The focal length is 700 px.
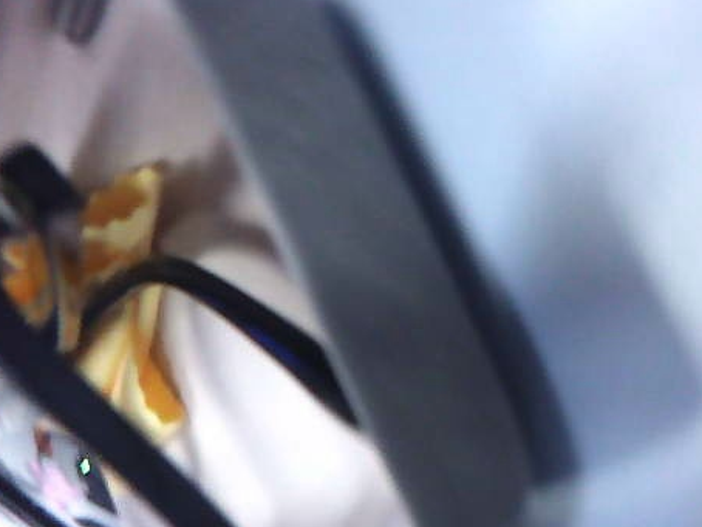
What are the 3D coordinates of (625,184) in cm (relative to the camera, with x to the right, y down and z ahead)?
(2.0, -0.6, 5.2)

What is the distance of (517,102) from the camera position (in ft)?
0.19

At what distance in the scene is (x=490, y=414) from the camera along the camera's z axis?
0.210 ft

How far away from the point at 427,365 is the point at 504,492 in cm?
1.4

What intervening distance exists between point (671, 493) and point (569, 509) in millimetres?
11

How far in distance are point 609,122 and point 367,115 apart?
2.5 centimetres

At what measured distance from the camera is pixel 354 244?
0.210 ft

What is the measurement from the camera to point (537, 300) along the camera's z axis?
0.06m

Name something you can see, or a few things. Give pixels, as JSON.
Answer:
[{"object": "yellowish cloth", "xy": [153, 388]}]

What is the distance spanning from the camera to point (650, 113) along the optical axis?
1.93 inches

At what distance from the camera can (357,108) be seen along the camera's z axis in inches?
2.69

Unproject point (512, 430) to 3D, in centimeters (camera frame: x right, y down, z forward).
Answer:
(1.5, 1.6, 6.5)

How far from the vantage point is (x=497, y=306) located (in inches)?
2.50

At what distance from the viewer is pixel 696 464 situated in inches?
2.09
